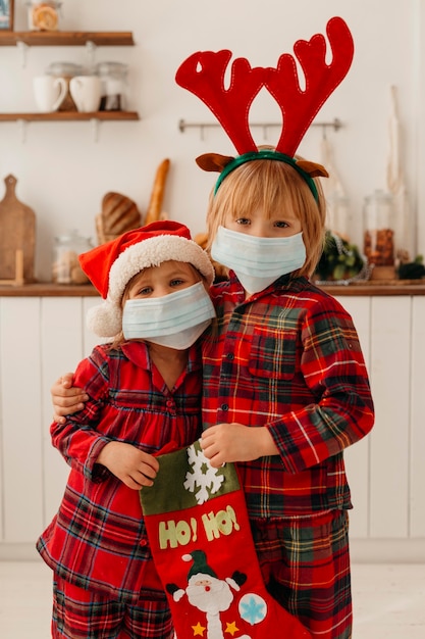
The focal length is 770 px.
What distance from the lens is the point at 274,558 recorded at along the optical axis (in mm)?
1259

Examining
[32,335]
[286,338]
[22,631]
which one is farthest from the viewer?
[32,335]

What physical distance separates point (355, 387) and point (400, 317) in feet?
4.41

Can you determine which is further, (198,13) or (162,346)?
(198,13)

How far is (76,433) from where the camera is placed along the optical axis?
1288 millimetres

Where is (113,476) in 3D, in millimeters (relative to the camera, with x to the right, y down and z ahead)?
(-167, 265, 1302)

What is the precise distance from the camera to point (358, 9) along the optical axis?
9.14 ft

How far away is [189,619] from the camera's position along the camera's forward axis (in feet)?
4.07

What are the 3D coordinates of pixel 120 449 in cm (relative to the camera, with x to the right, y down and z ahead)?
(-15, 21, 125)

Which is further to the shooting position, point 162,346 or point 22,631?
point 22,631

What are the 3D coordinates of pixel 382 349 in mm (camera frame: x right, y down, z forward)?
(550, 97, 2486)

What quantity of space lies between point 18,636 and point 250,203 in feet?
4.86

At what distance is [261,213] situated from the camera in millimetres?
1220

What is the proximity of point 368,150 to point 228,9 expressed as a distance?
2.37 feet

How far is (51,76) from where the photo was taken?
107 inches

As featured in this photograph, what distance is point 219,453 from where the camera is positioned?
1179mm

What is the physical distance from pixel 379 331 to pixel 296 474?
1.33 m

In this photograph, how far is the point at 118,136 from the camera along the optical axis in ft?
9.41

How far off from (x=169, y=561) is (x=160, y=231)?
1.82ft

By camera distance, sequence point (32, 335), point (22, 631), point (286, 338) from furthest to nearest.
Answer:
1. point (32, 335)
2. point (22, 631)
3. point (286, 338)

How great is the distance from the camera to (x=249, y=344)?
1.26 metres

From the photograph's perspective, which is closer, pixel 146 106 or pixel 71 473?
pixel 71 473

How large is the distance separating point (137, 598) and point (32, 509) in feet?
4.58
